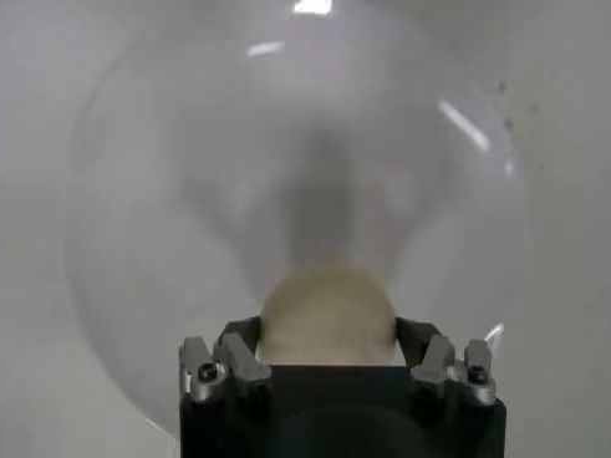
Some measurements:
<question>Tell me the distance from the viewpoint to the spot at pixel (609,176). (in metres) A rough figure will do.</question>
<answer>0.32 m</answer>
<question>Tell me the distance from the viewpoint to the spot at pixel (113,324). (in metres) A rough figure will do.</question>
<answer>0.27 m</answer>
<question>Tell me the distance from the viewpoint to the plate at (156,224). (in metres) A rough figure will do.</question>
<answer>0.28 m</answer>
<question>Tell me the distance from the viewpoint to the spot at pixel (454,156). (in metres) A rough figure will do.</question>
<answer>0.30 m</answer>
